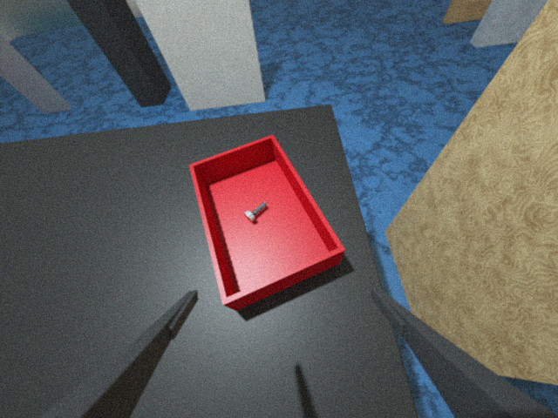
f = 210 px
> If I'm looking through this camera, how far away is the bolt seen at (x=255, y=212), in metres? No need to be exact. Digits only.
0.34
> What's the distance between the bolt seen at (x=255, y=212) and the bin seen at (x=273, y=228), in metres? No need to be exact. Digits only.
0.04
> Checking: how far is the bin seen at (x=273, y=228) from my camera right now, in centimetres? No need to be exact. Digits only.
33
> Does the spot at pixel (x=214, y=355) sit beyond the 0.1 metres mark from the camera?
yes
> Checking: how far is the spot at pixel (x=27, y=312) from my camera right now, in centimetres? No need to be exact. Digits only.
31
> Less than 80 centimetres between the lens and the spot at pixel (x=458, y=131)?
yes
